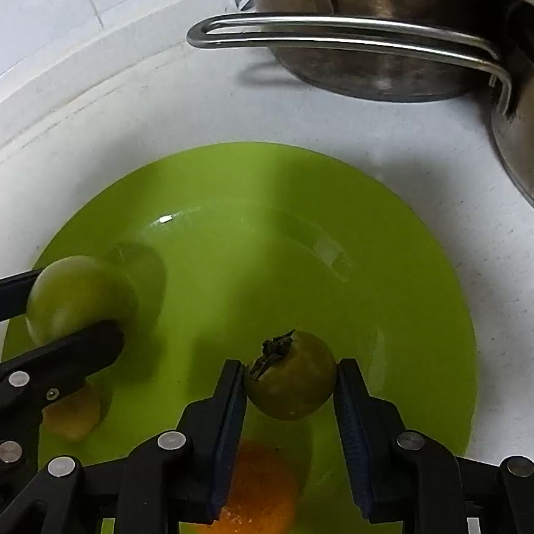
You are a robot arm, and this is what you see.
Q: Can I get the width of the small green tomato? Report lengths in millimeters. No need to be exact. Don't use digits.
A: Twenty-five millimetres.
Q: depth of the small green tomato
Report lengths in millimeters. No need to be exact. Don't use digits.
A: One hundred five millimetres.
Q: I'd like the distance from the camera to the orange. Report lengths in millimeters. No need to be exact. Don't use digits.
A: Ninety-four millimetres.
